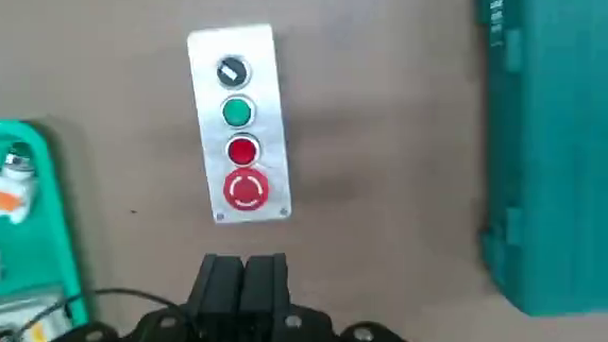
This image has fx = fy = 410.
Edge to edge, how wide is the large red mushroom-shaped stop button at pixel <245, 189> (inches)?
1.5in
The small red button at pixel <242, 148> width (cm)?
2.6cm
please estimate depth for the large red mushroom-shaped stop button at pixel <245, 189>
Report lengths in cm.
34.7cm
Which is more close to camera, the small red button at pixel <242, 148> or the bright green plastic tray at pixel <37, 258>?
the small red button
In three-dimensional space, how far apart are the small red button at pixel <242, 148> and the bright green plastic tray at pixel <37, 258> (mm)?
293mm
